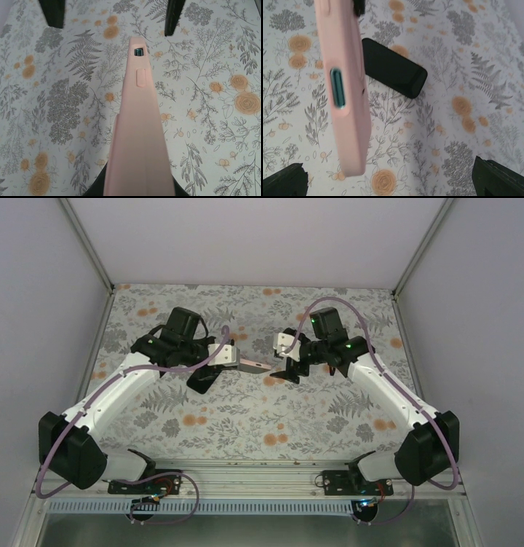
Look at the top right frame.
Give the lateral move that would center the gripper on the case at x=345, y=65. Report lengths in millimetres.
Probably 23 mm to the left.
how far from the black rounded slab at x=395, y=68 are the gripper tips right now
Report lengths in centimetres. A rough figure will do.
That's about 29 cm.
